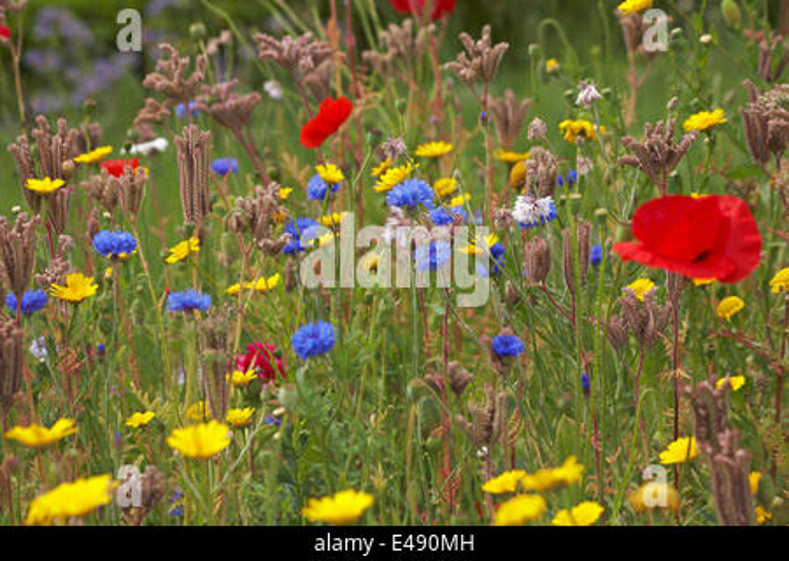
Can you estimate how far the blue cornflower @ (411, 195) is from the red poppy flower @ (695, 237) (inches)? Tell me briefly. Close to 9.2 inches.
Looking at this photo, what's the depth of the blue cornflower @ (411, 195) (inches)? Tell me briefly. Estimated at 39.1 inches.
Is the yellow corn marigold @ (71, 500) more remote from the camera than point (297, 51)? no
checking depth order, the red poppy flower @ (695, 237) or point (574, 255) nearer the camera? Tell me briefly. Pretty sure it's the red poppy flower @ (695, 237).
